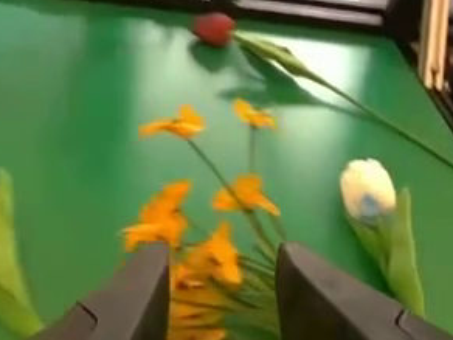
### What does the white bud near 365,180 measure across?
1. 3.5 centimetres 2. 6.9 centimetres
1

### What's the camera depth reading for the white bud near 365,180?
1. 8.9 centimetres 2. 72.2 centimetres 3. 17.9 centimetres 4. 36.0 centimetres
4

